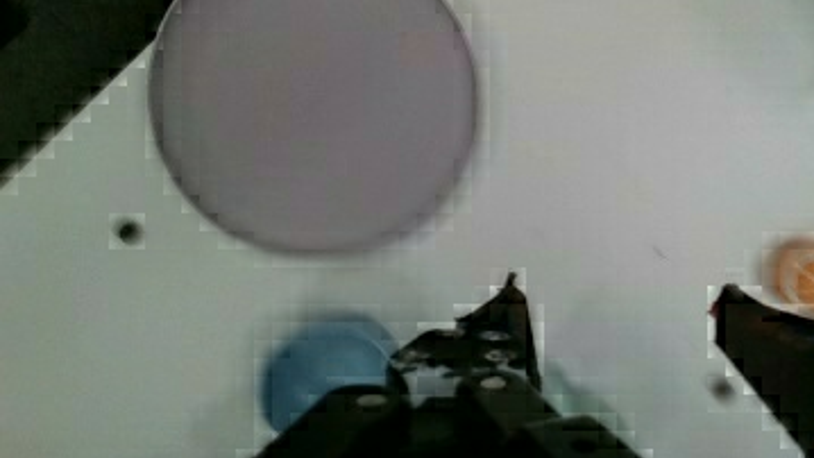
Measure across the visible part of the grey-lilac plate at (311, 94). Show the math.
Physical span ≈ 23.8 cm
Edge pixels: (148, 92), (475, 92)
Span in the image = 475 - 148 = 327 px
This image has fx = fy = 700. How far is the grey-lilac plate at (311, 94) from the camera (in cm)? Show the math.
Distance = focal length * physical span / span in the image = 700 * 23.8 / 327 = 50.9 cm
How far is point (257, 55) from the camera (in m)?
0.502
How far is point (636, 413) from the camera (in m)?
0.532
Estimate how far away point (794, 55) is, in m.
0.547
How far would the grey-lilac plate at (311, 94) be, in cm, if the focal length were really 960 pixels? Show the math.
Distance = focal length * physical span / span in the image = 960 * 23.8 / 327 = 69.9 cm
